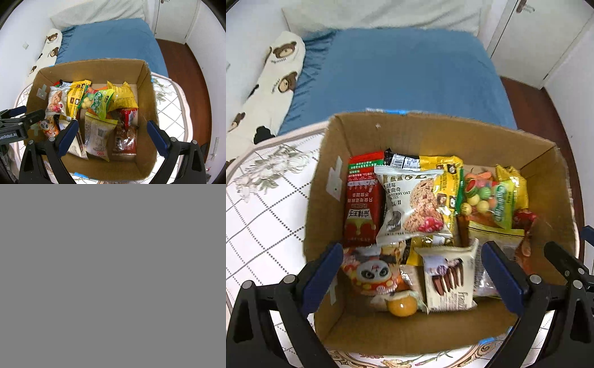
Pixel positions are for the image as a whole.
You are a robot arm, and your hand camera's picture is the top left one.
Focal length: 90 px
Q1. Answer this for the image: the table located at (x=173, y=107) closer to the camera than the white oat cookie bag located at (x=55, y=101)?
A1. No.

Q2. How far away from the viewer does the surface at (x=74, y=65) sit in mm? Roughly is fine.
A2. 197

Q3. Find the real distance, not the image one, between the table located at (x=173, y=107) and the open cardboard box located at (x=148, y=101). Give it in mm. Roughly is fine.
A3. 145

